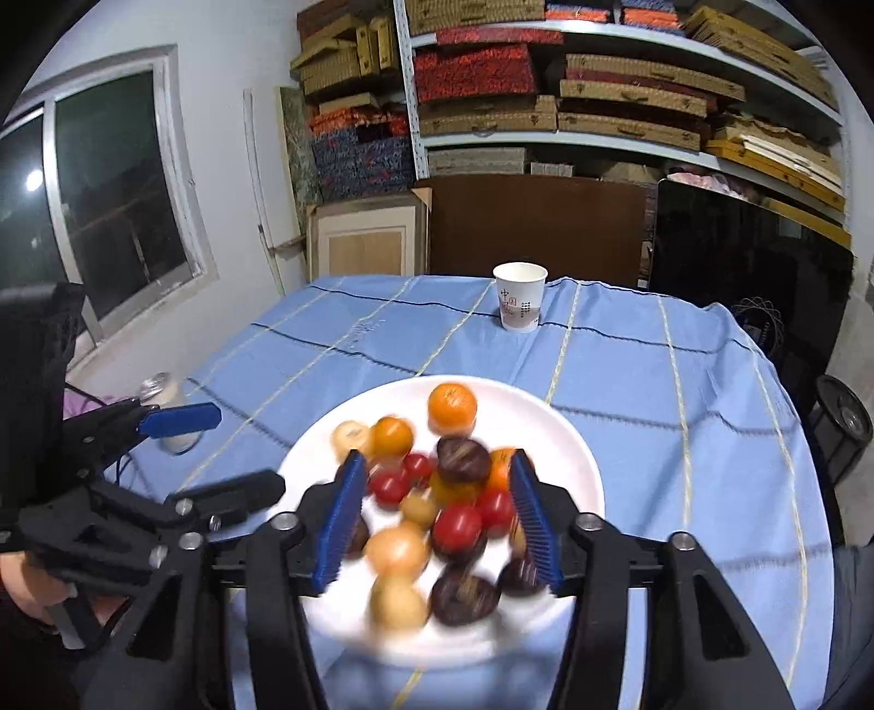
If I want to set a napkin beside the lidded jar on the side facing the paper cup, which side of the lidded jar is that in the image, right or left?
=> right
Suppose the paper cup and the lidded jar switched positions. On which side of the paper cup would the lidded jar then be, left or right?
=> right
